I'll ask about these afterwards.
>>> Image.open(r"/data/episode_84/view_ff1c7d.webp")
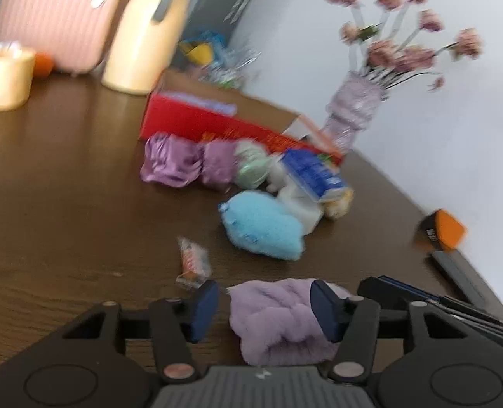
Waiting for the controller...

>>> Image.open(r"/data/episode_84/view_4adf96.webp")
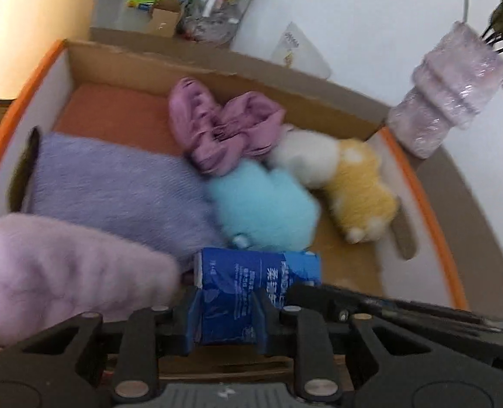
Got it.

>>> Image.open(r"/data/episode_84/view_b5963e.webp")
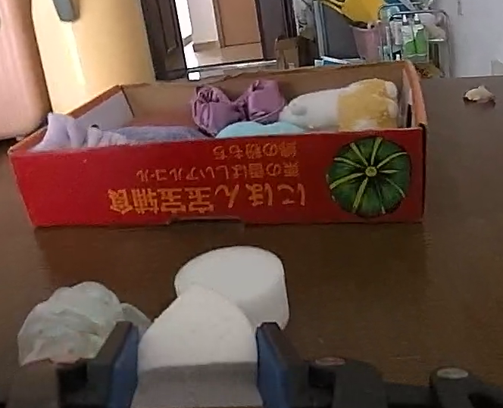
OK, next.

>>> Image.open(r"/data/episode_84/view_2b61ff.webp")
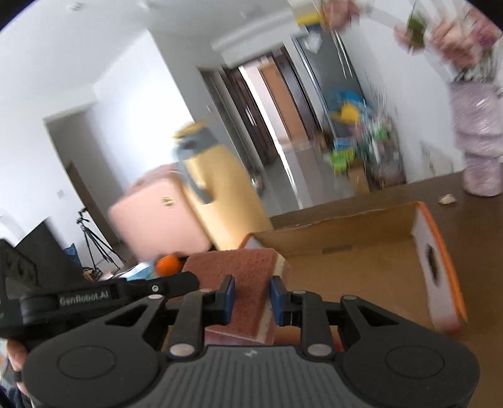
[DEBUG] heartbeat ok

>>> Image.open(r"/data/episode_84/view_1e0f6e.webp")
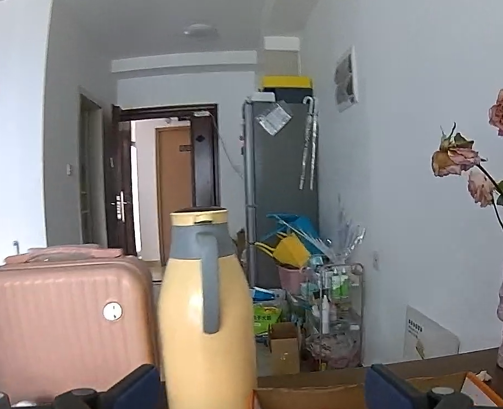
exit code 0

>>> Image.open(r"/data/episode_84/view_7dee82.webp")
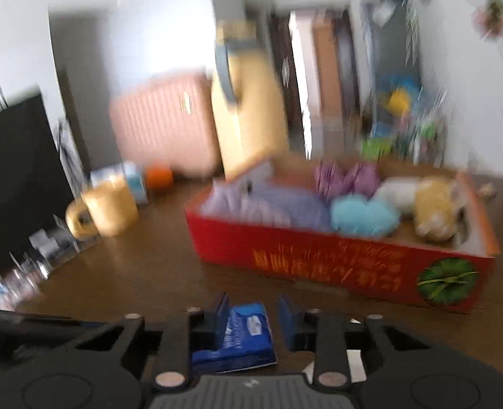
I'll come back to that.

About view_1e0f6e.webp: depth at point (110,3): 297 centimetres
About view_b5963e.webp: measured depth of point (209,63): 499 centimetres
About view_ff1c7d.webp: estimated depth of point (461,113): 65 centimetres
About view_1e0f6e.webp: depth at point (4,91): 249 centimetres
